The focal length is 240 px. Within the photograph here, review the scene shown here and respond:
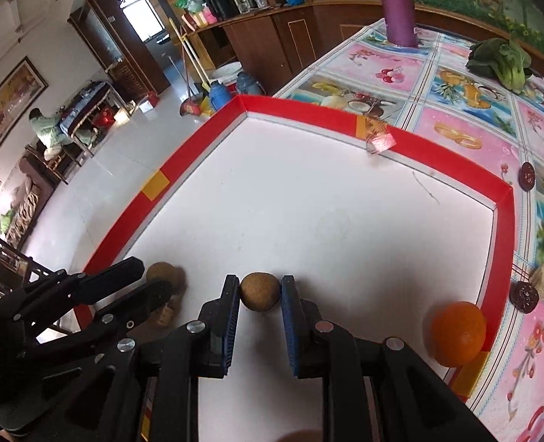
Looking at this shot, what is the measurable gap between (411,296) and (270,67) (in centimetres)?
156.0

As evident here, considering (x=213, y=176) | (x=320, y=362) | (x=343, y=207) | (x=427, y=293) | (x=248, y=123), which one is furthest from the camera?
(x=248, y=123)

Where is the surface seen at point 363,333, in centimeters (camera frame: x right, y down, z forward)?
(5.0, 6.1, 11.0)

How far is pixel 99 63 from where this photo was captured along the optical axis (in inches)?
108.11

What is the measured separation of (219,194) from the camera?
18.5cm

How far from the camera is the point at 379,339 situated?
0.106 meters

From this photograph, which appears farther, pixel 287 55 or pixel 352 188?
pixel 287 55

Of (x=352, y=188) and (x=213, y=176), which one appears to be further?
(x=213, y=176)

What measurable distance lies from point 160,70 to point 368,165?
3739 millimetres

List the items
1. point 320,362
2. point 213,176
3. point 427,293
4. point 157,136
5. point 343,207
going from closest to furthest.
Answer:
point 320,362, point 427,293, point 343,207, point 213,176, point 157,136

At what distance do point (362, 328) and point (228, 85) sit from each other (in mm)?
1700

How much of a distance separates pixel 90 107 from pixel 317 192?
3.556 metres

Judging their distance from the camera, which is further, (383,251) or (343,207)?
(343,207)

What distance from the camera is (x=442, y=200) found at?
0.442 feet

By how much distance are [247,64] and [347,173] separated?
1600 mm

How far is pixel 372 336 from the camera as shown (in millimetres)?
108

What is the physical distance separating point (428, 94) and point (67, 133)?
3.567m

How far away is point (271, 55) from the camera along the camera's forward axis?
118.2cm

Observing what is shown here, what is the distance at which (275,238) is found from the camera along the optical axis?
0.499 ft

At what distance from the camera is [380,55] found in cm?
27.2

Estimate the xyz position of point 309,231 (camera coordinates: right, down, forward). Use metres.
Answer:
(0.024, 0.007, 0.149)

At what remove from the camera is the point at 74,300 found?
107 millimetres

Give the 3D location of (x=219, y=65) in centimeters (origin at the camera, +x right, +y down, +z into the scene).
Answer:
(-42.9, -132.2, 164.5)
